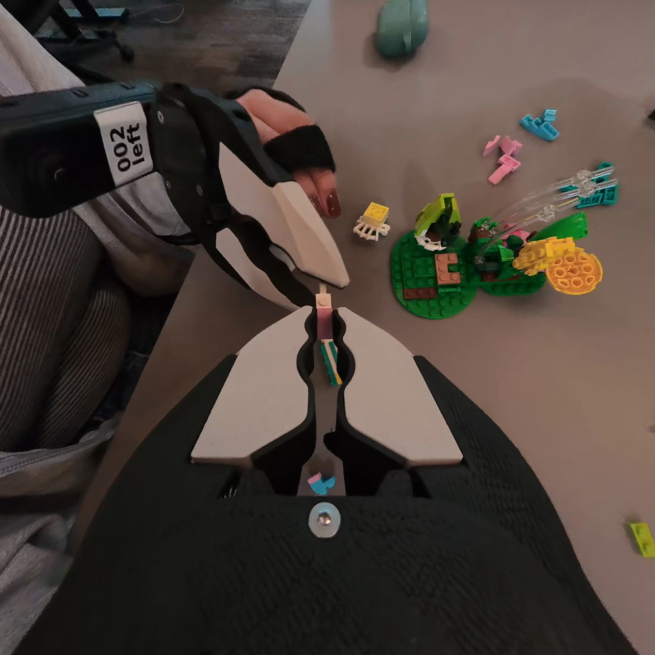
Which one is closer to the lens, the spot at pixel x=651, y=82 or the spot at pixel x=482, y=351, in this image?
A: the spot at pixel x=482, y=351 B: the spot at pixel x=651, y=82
A
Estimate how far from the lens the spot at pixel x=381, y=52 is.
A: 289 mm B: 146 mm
A
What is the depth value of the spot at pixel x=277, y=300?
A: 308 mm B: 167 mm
B
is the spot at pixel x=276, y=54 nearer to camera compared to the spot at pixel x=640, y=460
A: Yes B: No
B
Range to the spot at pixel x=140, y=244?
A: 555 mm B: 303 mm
B
